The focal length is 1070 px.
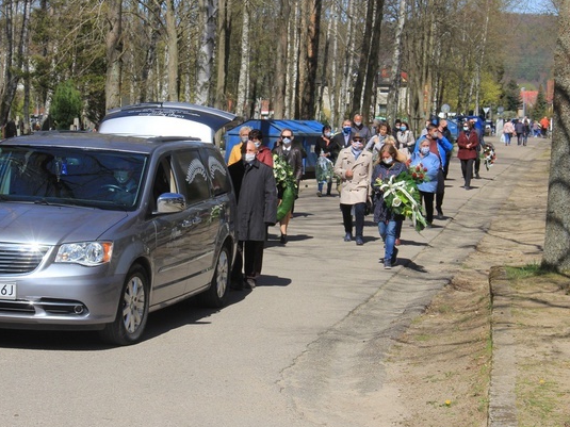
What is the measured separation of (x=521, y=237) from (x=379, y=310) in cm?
837

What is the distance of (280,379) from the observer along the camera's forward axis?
851 centimetres

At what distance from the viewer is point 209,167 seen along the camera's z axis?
38.3 ft

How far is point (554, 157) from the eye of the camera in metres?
13.2

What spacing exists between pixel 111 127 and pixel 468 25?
5597 cm

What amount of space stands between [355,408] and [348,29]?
59.3 meters

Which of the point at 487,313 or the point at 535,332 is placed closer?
the point at 535,332

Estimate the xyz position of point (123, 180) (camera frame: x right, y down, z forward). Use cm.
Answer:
(-149, -30, 987)

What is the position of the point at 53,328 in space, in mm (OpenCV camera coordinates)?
(-1898, 945, 8805)

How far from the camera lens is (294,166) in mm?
22223

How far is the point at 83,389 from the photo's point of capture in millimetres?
7628

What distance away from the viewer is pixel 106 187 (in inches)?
385

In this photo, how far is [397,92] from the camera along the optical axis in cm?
5402

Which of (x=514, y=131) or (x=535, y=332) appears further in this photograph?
(x=514, y=131)

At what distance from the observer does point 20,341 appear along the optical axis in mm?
9195

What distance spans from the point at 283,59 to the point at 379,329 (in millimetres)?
28019

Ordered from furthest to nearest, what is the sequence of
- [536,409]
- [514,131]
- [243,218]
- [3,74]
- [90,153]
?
[514,131], [3,74], [243,218], [90,153], [536,409]

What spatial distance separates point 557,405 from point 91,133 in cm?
587

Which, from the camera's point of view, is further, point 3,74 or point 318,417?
point 3,74

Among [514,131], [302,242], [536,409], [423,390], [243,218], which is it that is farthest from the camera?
[514,131]

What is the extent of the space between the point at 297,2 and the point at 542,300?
44.5m

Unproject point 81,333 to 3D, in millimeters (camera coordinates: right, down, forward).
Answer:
(-1847, 1093, 9738)

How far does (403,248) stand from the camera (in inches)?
716
